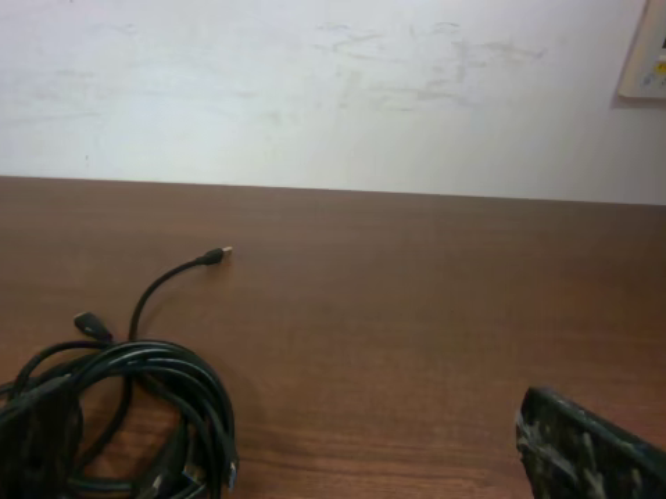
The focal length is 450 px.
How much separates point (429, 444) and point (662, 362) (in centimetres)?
21.1

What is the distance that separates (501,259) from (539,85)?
23.3cm

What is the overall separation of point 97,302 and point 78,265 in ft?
0.24

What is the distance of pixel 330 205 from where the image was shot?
0.58 meters

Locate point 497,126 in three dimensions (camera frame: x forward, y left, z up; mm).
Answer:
(582, -207, 155)

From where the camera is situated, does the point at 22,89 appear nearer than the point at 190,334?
No

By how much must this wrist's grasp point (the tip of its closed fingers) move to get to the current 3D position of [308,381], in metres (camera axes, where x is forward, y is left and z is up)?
(0.229, 0.011, -0.061)

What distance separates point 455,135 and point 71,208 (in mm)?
497

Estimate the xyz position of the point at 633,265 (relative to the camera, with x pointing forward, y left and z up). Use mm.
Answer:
(487, -312, -17)

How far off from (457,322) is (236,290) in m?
0.20

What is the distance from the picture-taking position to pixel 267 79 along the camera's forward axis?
1.827 feet

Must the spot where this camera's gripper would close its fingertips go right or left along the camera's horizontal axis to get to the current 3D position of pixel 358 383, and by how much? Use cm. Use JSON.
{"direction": "right", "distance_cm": 2.5}

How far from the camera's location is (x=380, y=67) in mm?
550

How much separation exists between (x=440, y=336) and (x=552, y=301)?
0.13 m

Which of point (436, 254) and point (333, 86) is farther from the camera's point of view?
point (333, 86)

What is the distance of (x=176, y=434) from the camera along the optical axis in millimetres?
265

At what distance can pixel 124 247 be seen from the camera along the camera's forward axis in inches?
18.56

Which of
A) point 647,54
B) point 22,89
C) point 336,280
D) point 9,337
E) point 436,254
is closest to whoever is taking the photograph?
point 9,337

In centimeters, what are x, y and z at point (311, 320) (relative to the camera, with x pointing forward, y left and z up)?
(38.3, 1.9, -6.1)

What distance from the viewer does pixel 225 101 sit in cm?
56.9

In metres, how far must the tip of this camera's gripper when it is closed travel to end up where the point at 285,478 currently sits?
0.19

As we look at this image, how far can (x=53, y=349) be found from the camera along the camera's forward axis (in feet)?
1.07

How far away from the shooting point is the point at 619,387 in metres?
0.34

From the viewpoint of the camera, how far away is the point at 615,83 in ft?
1.82

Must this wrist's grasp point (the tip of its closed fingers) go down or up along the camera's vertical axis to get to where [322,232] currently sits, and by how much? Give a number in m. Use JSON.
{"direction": "up", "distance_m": 0.054}

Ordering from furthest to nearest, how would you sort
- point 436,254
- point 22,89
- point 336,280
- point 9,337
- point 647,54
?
point 22,89 → point 647,54 → point 436,254 → point 336,280 → point 9,337

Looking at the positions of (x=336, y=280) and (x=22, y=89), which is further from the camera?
(x=22, y=89)
